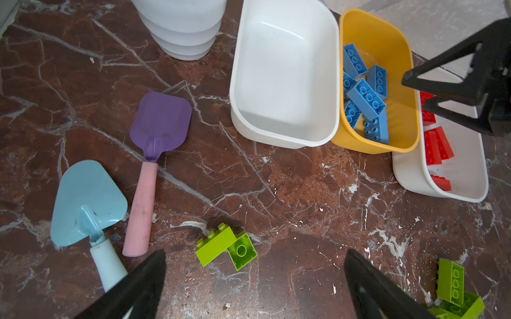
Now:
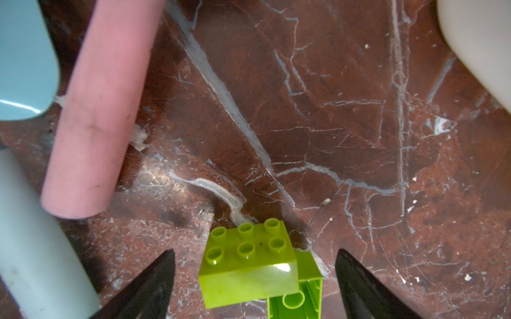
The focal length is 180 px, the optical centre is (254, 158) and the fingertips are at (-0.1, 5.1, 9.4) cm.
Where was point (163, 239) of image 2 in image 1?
[175, 261]
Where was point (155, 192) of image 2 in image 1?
[165, 238]
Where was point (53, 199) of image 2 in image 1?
[130, 248]
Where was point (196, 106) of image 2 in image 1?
[173, 194]
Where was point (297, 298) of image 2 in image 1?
[243, 250]
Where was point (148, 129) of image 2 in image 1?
[156, 211]
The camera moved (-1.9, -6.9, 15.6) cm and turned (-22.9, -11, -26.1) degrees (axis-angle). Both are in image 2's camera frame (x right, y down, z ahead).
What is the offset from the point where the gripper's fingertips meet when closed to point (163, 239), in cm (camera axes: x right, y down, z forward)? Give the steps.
In image 1: (175, 261)
Lens distortion: small
Without the rotation = (175, 261) rotated by (22.9, 11, 26.1) degrees = (202, 148)
Shift in y = 148 - 239 = -91 px
Pixels from centre = 148 - 158 = -10 px
Depth = (focal length · move down - pixels from centre · move ahead) / shift = (180 · (-6.9) - (-10) · 15.6) / (-91) = (-1242 - (-156)) / (-91) = -1086 / (-91) = 11.9 cm
Right of the camera ≈ -6.0 cm
Down from the camera ≈ 5.0 cm
From the fingertips = (right, down, depth) - fingertips = (-6.0, 5.0, 11.9) - (-0.1, 5.1, 9.4) = (-5.9, -0.1, 2.5) cm
Between the fingers? no
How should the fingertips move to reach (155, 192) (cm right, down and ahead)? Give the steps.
In image 1: (165, 238)
Lens distortion: small, but non-square pixels can throw off triangulation
Depth by eye ≈ 10.5 cm
Right of the camera ≈ -5.8 cm
Down from the camera ≈ 1.8 cm
From the fingertips = (right, down, depth) - fingertips = (-5.8, 1.8, 10.5) - (-0.1, 5.1, 9.4) = (-5.7, -3.3, 1.1) cm
Between the fingers? no
